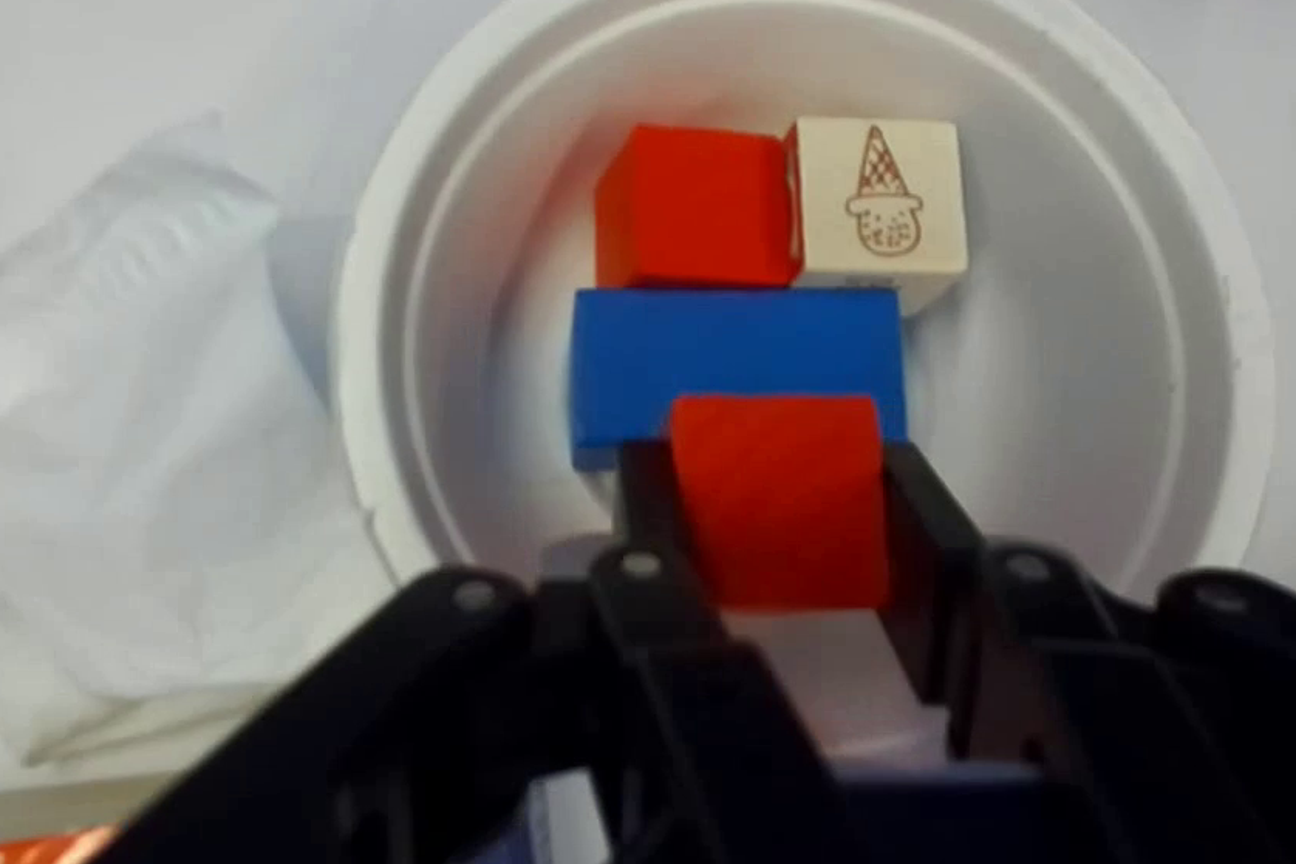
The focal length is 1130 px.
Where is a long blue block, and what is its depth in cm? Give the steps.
Location: (736, 342)
Edge pixels: (567, 382), (903, 370)
Apparent size = √((903 - 567)² + (382 - 370)²) = 336 px
Real size ≈ 6.2 cm
Depth = focal length × real size / apparent size = 1130 × 6.2 / 336 = 20.9 cm
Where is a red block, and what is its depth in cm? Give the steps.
Location: (783, 509)
Edge pixels: (774, 396), (783, 610)
Apparent size = √((783 - 774)² + (610 - 396)²) = 214 px
Real size ≈ 3.0 cm
Depth = focal length × real size / apparent size = 1130 × 3.0 / 214 = 15.8 cm
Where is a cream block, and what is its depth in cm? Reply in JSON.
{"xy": [877, 193], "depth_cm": 21.5}
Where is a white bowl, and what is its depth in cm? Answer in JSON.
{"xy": [1238, 354], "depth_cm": 19.3}
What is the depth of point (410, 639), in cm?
11.2
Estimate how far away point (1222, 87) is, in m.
0.26
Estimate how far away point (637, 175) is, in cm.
21.5
